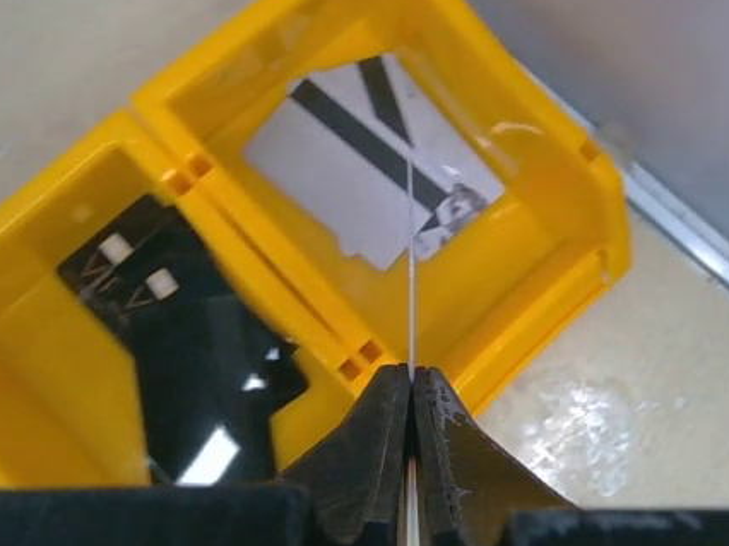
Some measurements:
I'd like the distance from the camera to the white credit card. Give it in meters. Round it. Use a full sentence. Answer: Along the camera's viewing axis, the white credit card is 0.35 metres out.
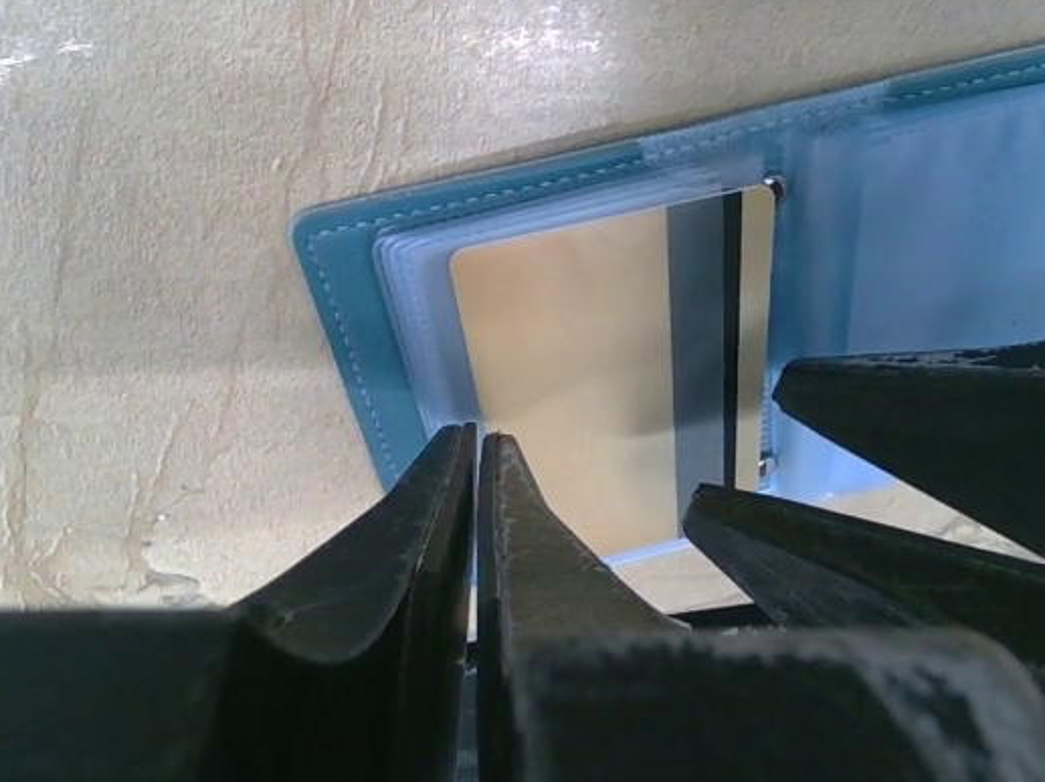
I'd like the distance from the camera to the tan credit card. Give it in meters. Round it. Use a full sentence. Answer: Along the camera's viewing axis, the tan credit card is 0.17 metres out.
